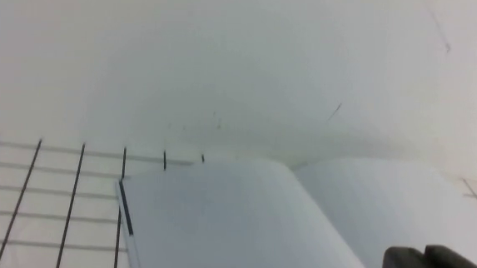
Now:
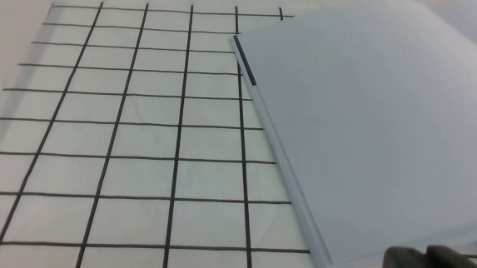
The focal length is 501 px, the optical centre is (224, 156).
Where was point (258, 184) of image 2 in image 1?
out of view
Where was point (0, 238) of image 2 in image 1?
out of view
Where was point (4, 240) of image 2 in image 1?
out of view
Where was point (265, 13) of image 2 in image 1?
[151, 156]
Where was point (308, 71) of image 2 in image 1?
[180, 223]
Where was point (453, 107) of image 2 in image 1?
out of view
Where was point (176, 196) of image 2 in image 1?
out of view
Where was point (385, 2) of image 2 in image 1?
[251, 161]
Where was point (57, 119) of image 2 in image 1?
out of view
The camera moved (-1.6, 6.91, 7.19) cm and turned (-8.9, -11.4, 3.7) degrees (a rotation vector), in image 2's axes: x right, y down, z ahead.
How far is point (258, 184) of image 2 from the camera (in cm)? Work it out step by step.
In image 1: out of view, so can't triangulate
Estimated depth ≈ 37.6 cm
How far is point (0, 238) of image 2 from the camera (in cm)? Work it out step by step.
In image 1: out of view, so can't triangulate
Estimated depth ≈ 32.8 cm
